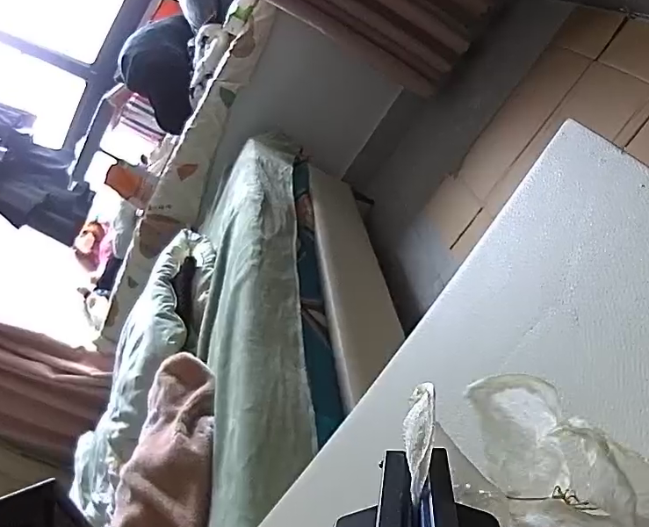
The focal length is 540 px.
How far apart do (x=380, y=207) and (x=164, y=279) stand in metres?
0.808

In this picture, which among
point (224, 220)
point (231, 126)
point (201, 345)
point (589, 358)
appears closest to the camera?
point (589, 358)

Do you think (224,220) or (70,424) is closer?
(224,220)

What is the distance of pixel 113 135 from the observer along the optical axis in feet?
8.168

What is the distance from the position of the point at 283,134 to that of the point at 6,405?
168.3cm

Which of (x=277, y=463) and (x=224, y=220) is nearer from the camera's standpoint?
(x=277, y=463)

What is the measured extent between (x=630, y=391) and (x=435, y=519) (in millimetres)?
131

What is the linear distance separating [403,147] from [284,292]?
37.73 inches

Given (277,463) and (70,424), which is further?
(70,424)

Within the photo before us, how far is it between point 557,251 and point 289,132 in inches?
62.88

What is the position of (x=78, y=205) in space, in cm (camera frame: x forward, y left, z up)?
(231.2, 113.8, 29.1)

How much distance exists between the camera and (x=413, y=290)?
1306mm

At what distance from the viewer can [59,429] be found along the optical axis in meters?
2.184

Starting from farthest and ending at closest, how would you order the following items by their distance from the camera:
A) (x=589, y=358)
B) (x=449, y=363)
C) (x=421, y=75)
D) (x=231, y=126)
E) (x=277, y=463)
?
(x=231, y=126) → (x=421, y=75) → (x=277, y=463) → (x=449, y=363) → (x=589, y=358)

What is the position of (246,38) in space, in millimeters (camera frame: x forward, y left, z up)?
(1600, 263, 712)

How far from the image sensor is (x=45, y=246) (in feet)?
8.478

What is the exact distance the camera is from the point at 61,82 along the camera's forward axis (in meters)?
2.496

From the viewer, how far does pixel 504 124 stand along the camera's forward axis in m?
1.243

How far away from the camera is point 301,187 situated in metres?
1.465

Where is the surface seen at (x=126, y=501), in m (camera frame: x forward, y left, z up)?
(0.642, 0.277, -0.306)

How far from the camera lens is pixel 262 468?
1.843 feet

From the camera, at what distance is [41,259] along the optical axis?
2.507 meters

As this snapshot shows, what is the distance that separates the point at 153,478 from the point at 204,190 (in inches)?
52.18
